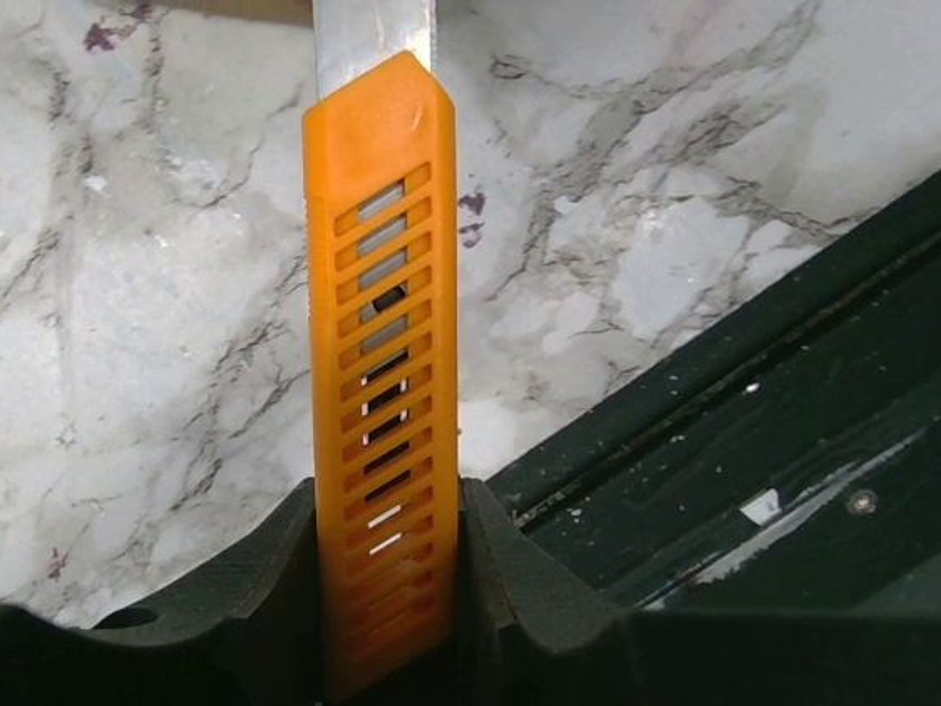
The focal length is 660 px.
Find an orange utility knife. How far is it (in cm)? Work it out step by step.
Location: (380, 149)
Edge pixels: (312, 350), (456, 348)
Size in the image = sqrt((456 - 312)**2 + (350 - 348)**2) = 144 px
True size ~ 2.3 cm
Distance = focal length * true size / size in the image = 660 * 2.3 / 144 = 10.5 cm
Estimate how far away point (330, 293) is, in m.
0.103
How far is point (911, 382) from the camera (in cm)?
27.1
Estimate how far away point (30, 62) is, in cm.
21.5
